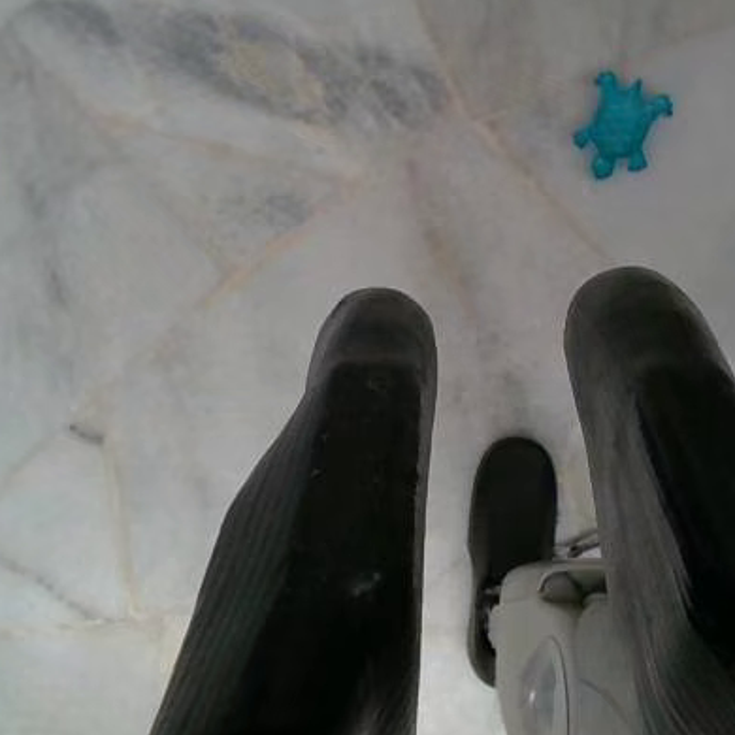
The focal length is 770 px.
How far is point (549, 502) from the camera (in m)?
0.621
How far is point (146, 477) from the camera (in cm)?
64.5
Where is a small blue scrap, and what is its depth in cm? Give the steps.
Position in the image: (624, 117)
Edges: (604, 177), (639, 80)
Size in pixels = √((639 − 604)² + (177 − 80)²) = 103 px
Real size ≈ 9.0 cm
Distance = focal length × real size / size in pixels = 770 × 9.0 / 103 = 67.3 cm
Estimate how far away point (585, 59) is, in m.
0.672
